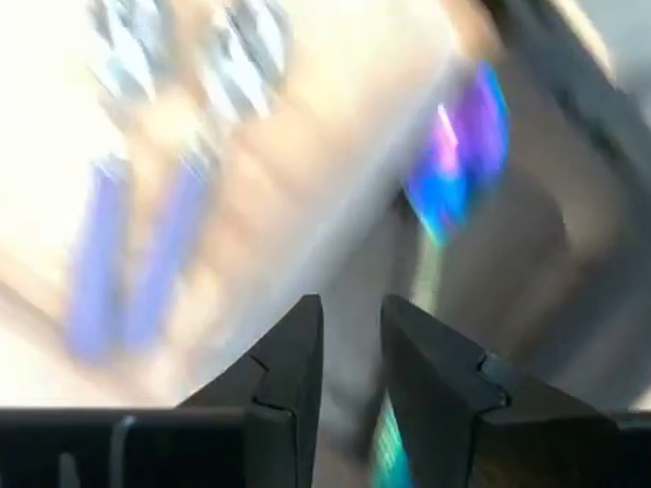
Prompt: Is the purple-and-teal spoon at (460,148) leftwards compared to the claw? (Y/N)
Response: N

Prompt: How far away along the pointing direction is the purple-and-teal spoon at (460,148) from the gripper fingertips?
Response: About 0.146 metres, forward only.

